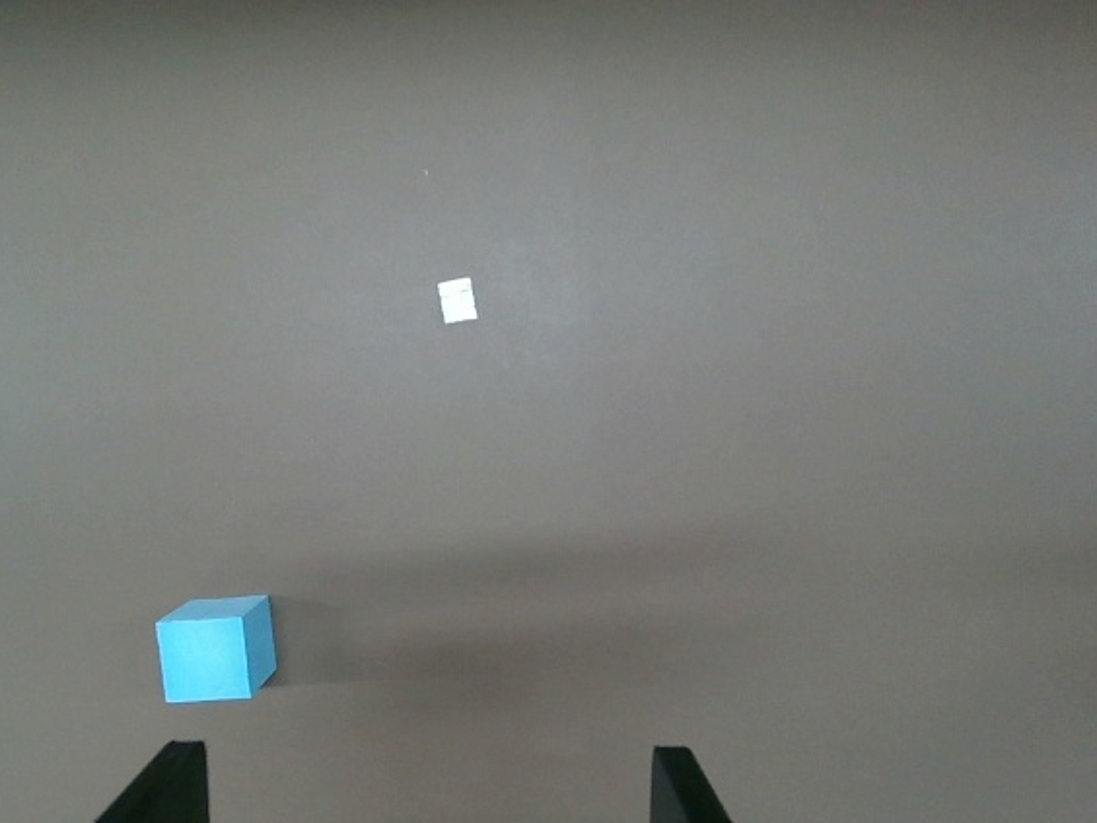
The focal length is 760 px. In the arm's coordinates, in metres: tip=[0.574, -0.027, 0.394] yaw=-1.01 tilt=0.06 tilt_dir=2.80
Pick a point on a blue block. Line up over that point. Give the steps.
Blue block: at (216, 643)
Spot straight below the gripper: (492, 491)
Error right in the picture ≈ -0.190 m
Error up in the picture ≈ -0.094 m
Picture right, in the arm's axes = (cos(yaw), sin(yaw)) = (cos(-1.01), sin(-1.01)) = (0.532, -0.847)
Picture up, in the arm's axes = (-sin(yaw), cos(yaw)) = (0.847, 0.532)
Move = error right × picture right + error up × picture up = -0.190 × (0.532, -0.847) + (-0.094) × (0.847, 0.532) = (-0.181, 0.111) m
New position = tip + move = (0.574, -0.027) + (-0.181, 0.111) = (0.393, 0.084) m
Length of the move = √((-0.181)² + 0.111²) = 0.212 m
Lined up to begin with (within 0.02 m)? 0.212 ≥ 0.02, so no
